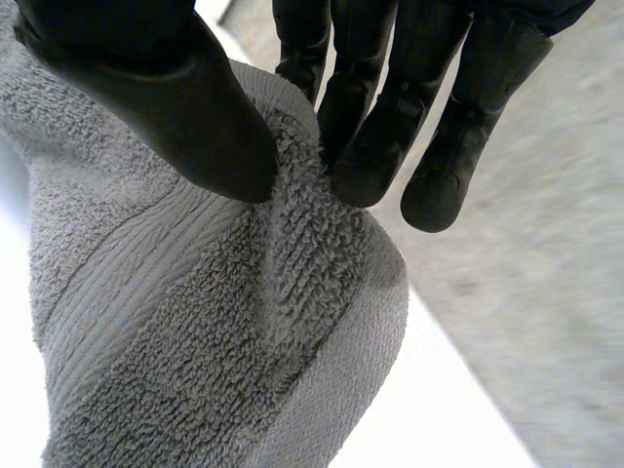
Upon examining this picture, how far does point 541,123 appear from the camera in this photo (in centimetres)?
49.6

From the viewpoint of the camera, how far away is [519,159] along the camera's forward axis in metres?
0.51

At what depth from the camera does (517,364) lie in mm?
518

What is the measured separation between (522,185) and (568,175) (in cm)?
5.3

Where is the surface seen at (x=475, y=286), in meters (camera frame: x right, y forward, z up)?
(0.240, 0.550, -0.080)

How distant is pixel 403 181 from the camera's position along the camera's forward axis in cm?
61.7

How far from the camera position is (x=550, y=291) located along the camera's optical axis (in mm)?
493

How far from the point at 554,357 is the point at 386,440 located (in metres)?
0.27

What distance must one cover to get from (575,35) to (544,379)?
0.44 meters

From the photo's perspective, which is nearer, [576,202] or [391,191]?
[576,202]

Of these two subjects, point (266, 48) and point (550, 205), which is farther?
point (266, 48)

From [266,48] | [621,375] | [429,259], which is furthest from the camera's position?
[266,48]

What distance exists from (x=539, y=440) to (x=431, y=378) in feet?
0.57

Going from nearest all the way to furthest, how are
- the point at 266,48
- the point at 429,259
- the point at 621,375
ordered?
the point at 621,375 < the point at 429,259 < the point at 266,48

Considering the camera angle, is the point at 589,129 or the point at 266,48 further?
the point at 266,48

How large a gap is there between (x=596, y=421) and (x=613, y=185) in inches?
11.31

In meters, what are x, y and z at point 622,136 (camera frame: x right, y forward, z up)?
(0.367, 0.445, 0.110)

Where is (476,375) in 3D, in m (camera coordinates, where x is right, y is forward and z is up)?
(0.242, 0.550, -0.209)

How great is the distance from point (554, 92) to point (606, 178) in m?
0.13

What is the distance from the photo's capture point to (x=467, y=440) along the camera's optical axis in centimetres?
45.0

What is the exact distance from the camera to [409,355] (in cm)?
49.3

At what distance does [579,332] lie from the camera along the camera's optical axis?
1.555 ft

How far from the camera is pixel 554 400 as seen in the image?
0.49 metres
